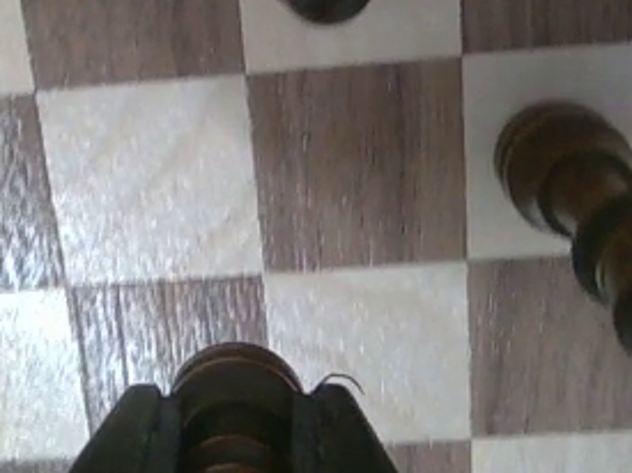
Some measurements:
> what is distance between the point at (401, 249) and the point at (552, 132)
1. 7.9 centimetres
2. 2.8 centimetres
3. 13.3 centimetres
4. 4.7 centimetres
2
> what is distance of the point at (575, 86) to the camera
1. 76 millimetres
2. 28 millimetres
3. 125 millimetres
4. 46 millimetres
3
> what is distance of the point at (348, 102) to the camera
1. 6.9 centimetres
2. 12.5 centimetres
2
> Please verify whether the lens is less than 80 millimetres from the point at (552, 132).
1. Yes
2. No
2
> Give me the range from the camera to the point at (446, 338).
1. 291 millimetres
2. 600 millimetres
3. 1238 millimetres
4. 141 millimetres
4
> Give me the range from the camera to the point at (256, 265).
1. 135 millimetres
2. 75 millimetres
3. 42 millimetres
1
